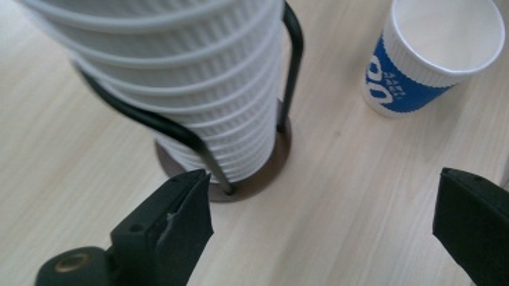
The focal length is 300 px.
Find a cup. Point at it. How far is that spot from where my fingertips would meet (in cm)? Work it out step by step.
Where the fingertips would meet: pixel (319, 186), depth ≈ 11.4 cm
Cup: pixel (441, 38), depth ≈ 22.9 cm
Ahead = object depth - fingertip depth = 22.9 - 11.4 = 11.5 cm
Right of the fingertips ≈ 10.3 cm
Down from the fingertips ≈ -10.6 cm
Distance = sqrt(ahead^2 + right^2 + down^2) = sqrt(11.5^2 + 10.3^2 + (-10.6)^2) = 18.7 cm
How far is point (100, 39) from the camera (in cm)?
7.1
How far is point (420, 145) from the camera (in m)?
0.27
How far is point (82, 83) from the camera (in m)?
0.25
